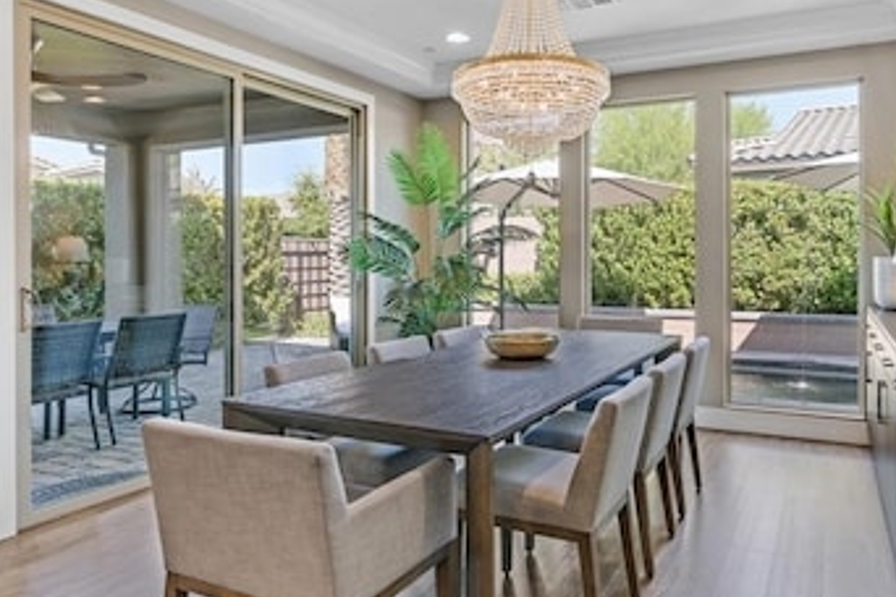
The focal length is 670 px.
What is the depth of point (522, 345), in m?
3.094
